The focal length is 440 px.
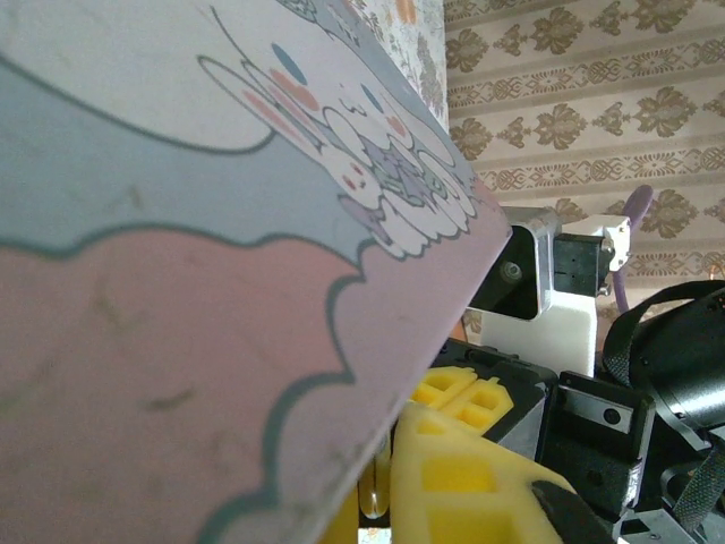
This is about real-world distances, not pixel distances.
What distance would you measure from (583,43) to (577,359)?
2.064ft

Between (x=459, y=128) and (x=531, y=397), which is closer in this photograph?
(x=531, y=397)

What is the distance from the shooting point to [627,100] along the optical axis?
0.622m

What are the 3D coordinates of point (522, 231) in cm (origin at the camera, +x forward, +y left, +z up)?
(16.3, -5.8, 1.5)

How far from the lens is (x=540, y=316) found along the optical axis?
7.47 inches

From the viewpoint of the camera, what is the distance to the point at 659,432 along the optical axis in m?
0.220

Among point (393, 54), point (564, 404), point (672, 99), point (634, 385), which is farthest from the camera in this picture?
point (672, 99)

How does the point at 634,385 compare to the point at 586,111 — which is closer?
the point at 634,385

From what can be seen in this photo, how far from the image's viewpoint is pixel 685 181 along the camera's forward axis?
1.974 ft

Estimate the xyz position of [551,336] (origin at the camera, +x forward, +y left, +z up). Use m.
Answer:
(0.189, -0.080, -0.027)

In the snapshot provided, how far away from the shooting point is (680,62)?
59.6cm

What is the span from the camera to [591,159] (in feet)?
2.116

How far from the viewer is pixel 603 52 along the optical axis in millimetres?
630

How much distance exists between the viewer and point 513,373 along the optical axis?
6.81 inches

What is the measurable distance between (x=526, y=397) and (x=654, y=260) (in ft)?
1.925

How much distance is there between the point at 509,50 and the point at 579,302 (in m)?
0.630

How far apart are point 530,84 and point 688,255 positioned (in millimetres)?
335
